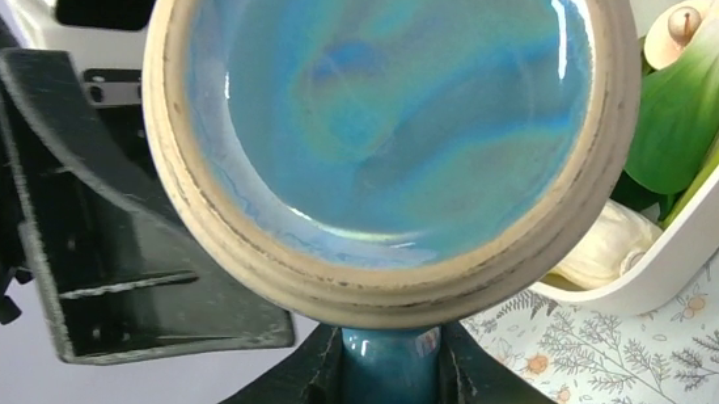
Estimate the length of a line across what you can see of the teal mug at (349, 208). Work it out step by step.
Actual size ~ 6.7 cm
Edge pixels: (177, 208), (600, 208)
Size in pixels = 600 - 177 = 423 px
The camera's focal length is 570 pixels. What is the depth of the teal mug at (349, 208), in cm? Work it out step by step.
Depth = focal length * actual size / size in pixels = 570 * 6.7 / 423 = 9.0 cm
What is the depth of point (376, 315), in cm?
8.9
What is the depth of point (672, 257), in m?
0.419
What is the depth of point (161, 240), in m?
0.176
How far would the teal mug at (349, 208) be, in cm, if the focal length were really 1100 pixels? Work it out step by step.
Depth = focal length * actual size / size in pixels = 1100 * 6.7 / 423 = 17.4 cm
